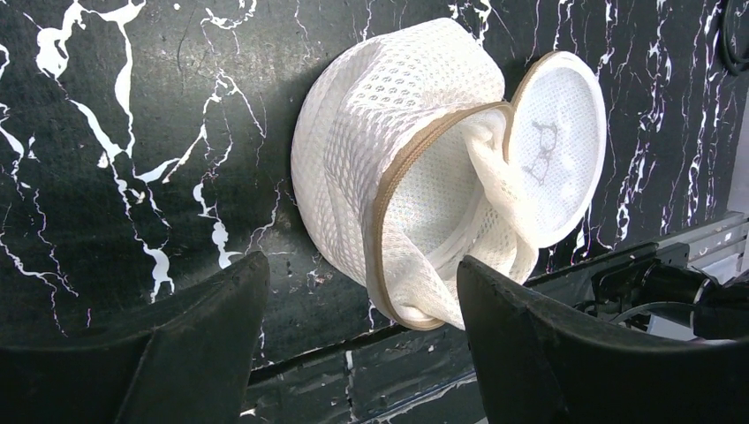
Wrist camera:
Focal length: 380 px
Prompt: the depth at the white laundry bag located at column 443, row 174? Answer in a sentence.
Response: It's 281 millimetres away.

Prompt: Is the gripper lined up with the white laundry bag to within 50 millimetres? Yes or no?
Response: no

